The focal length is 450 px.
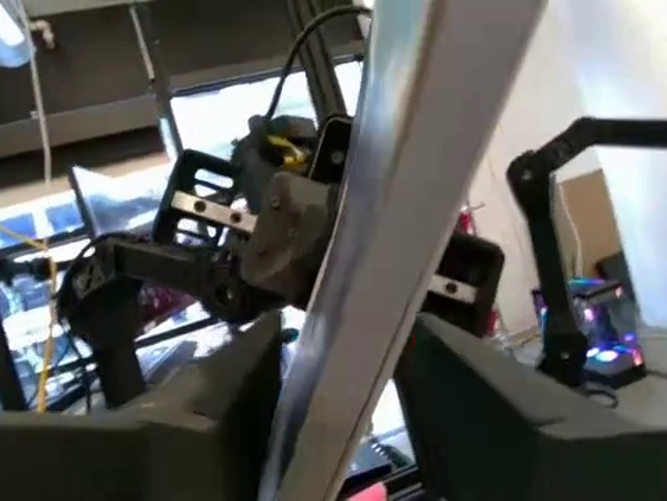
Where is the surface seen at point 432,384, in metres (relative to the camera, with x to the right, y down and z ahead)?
(0.018, 0.024, 0.081)

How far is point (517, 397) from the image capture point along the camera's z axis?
2.57 inches

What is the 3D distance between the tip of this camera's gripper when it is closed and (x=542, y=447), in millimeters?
61

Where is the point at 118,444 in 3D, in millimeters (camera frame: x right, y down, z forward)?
(-17, 15, 34)

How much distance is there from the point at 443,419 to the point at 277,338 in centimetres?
3.4

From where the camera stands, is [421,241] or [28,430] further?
[421,241]

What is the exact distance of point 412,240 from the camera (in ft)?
0.19

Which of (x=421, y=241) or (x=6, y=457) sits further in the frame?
(x=421, y=241)

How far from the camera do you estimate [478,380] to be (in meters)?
0.07

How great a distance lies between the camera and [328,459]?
7.3cm

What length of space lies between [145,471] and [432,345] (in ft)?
0.20

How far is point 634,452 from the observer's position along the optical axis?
3.9 centimetres

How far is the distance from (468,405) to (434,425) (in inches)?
0.51

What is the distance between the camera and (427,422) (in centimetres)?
8.4

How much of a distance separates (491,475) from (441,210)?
1.44 inches

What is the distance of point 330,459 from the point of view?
0.238 ft

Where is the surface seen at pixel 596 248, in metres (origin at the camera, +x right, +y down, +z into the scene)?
(1.667, -0.012, 2.937)

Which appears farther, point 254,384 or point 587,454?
point 254,384

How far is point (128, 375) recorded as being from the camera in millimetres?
488

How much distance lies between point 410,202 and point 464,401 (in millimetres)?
34

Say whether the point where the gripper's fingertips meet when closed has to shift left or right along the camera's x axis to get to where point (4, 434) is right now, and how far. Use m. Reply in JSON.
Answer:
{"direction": "left", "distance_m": 0.029}

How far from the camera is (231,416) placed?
0.06m

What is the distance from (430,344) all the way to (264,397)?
3.7 cm

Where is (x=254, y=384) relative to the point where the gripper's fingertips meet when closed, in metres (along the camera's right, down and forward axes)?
(-0.016, 0.000, -0.043)
